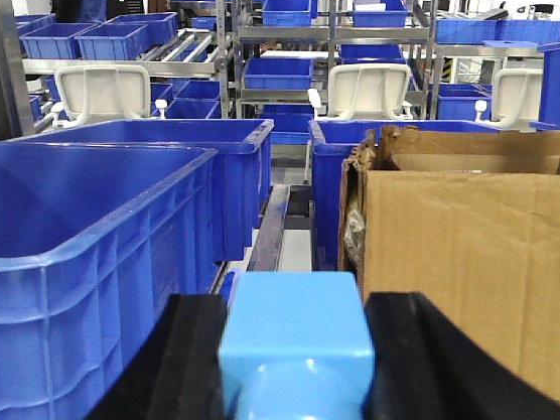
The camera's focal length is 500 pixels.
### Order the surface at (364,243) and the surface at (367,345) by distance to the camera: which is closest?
the surface at (367,345)

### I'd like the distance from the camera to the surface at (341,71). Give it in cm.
~217.4 cm

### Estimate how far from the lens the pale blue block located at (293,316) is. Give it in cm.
~10.0 cm

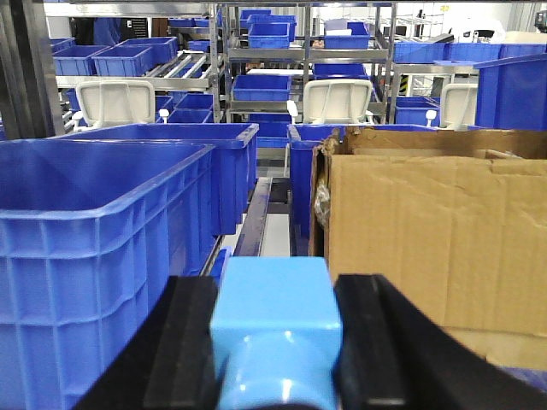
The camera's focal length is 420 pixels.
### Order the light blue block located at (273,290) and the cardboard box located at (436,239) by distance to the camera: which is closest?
the light blue block

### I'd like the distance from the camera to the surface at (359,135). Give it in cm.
~65.1 cm

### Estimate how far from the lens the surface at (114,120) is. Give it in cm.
~217.7 cm

